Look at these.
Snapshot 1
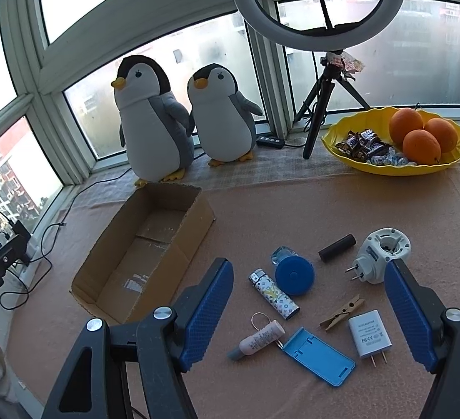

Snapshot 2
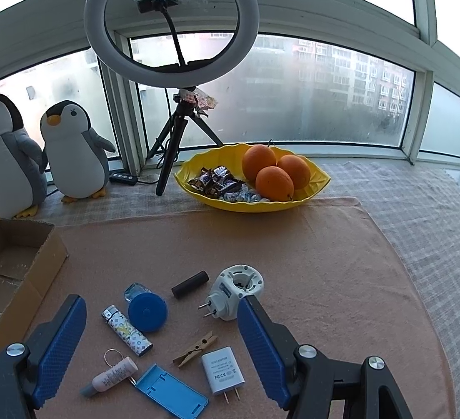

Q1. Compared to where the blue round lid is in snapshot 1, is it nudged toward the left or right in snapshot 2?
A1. left

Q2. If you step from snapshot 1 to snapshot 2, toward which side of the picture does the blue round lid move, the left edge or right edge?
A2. left edge

